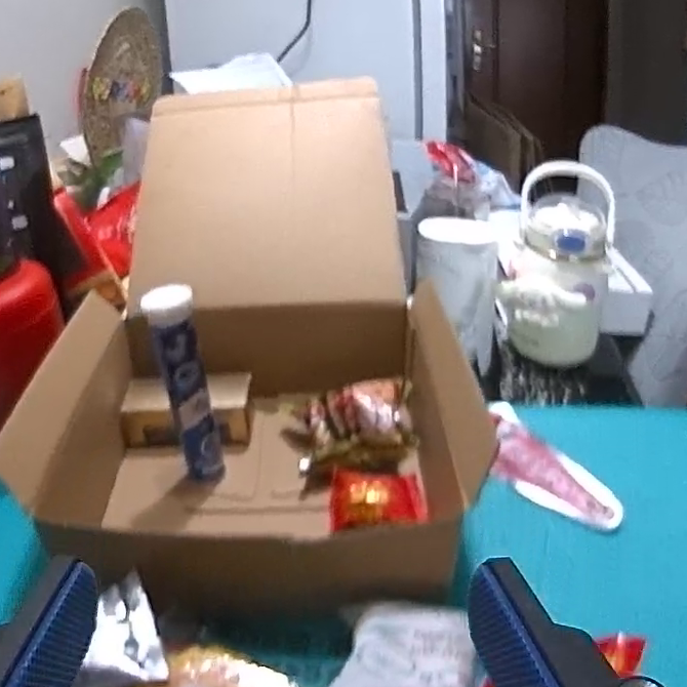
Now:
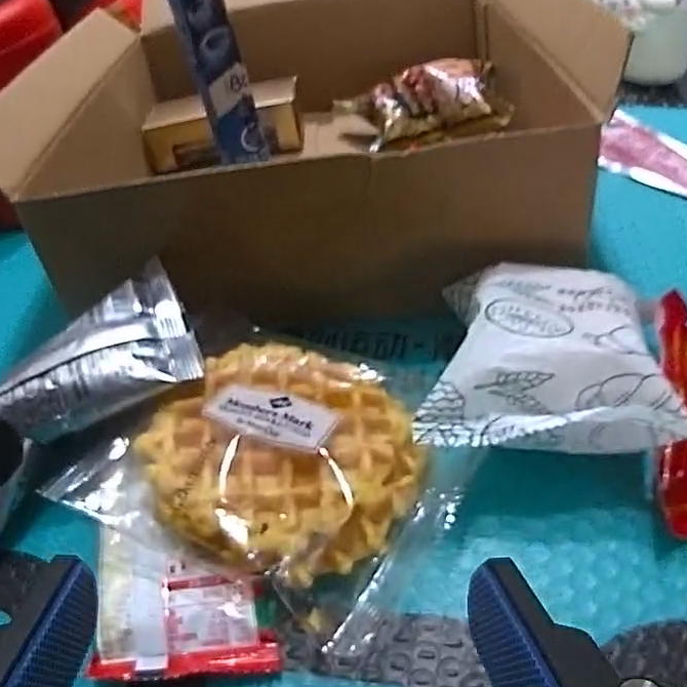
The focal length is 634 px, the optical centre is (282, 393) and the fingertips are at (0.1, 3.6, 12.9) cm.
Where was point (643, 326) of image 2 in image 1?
[465, 666]
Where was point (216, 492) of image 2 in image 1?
out of view
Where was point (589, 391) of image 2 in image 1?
out of view
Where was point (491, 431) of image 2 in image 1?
out of view
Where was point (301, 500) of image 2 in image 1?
out of view
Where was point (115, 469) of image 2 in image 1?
out of view
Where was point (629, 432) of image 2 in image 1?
out of view
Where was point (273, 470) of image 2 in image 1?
out of view
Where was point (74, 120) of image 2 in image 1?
[71, 426]
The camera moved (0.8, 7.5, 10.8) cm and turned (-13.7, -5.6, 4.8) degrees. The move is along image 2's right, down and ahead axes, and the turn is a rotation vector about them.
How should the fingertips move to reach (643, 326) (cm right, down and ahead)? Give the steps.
Match in image 1: (465, 666)
Lens distortion: too large to triangulate
Depth ≈ 19.9 cm
Right of the camera ≈ 12.9 cm
Down from the camera ≈ -2.4 cm
Offset = (right, down, depth) − fingertips = (12.9, -2.4, 19.9) − (0.1, 3.6, 12.9) = (12.8, -6.0, 7.0) cm
Would the fingertips close on that exact spot? no
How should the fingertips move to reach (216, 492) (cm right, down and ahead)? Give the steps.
Match in image 1: out of view, so can't triangulate
Depth ≈ 18.3 cm
Right of the camera = (x − centre x) × depth / focal length = (216 − 282) × 18.3 / 634 = -1.9 cm
Down from the camera = (y − centre y) × depth / focal length = (492 − 393) × 18.3 / 634 = 2.9 cm
Offset = (right, down, depth) − fingertips = (-1.9, 2.9, 18.3) − (0.1, 3.6, 12.9) = (-2.0, -0.7, 5.4) cm
Would the fingertips close on that exact spot? no
